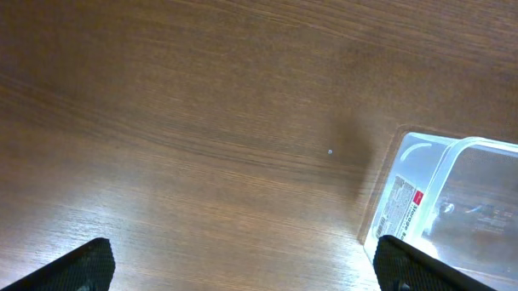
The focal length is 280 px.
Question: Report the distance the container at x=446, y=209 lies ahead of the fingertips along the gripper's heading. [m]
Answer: 0.21

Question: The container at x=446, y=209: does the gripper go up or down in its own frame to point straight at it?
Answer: down

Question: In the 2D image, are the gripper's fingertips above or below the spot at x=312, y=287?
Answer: above

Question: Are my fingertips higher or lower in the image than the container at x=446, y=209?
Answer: lower

